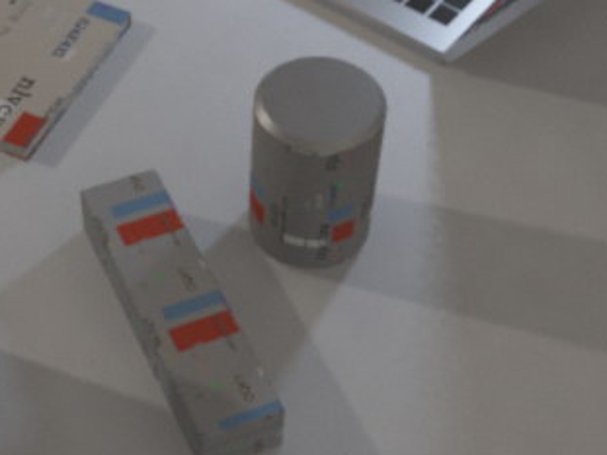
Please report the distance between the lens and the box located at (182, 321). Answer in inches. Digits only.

31.1

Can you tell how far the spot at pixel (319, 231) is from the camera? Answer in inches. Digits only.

32.7

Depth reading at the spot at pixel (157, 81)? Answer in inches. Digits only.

37.7

